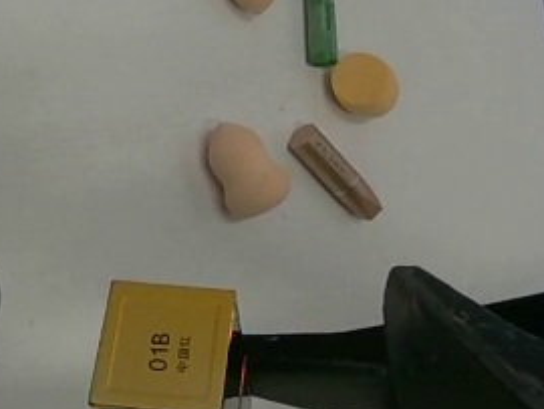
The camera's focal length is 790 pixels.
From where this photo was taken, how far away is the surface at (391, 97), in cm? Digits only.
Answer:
53
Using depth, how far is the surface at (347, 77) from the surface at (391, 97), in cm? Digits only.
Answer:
3
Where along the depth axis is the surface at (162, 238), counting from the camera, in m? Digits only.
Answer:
0.42
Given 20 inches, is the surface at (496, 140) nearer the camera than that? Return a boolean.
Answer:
False
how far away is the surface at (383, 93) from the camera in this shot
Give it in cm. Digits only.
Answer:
52
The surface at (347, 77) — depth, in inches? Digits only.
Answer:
20
